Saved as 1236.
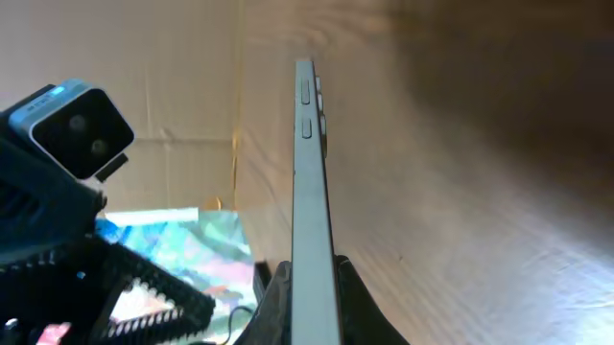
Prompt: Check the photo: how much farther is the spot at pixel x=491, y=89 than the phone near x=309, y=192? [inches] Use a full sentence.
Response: The spot at pixel x=491, y=89 is more remote from the camera than the phone near x=309, y=192 by 2.4 inches.

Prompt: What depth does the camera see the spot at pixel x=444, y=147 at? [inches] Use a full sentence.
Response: The z-distance from the camera to the spot at pixel x=444, y=147 is 7.0 inches.

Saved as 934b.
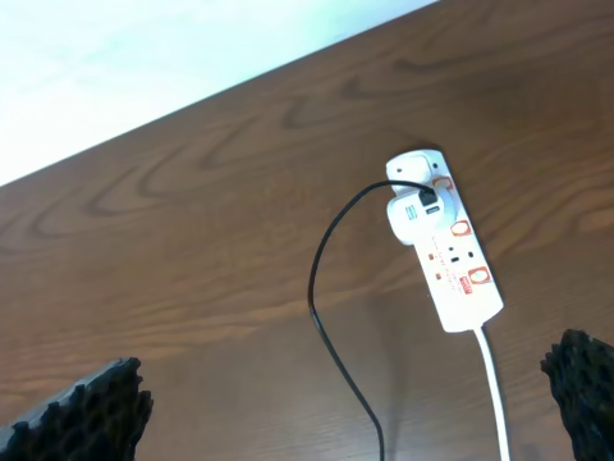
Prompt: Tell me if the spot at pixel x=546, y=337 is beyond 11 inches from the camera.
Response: Yes.

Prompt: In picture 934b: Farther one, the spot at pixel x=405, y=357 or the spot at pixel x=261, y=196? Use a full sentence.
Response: In terms of distance to the camera, between the spot at pixel x=405, y=357 and the spot at pixel x=261, y=196 the larger belongs to the spot at pixel x=261, y=196.

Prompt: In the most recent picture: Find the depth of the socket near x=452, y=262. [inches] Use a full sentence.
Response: Relative to the camera, the socket near x=452, y=262 sits at a depth of 17.2 inches.

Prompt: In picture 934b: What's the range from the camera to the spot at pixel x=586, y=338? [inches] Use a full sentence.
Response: Judging by eye, the spot at pixel x=586, y=338 is 3.1 inches from the camera.

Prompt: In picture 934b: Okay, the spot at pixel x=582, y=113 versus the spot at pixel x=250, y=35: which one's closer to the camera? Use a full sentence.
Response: Between the spot at pixel x=582, y=113 and the spot at pixel x=250, y=35, the one closer to the camera is the spot at pixel x=582, y=113.

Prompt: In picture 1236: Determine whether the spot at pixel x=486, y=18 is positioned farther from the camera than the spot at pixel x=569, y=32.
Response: Yes.

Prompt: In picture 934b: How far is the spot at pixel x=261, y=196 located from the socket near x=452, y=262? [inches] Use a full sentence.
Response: Between the spot at pixel x=261, y=196 and the socket near x=452, y=262, the distance is 10.2 inches.

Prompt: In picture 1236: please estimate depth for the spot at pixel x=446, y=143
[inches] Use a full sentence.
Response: The z-distance from the camera to the spot at pixel x=446, y=143 is 6.9 inches.

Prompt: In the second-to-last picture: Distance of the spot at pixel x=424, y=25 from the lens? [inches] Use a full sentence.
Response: The range from the camera to the spot at pixel x=424, y=25 is 7.5 inches.

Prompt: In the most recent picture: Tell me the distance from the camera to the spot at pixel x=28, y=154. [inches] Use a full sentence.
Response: The camera is separated from the spot at pixel x=28, y=154 by 25.9 inches.

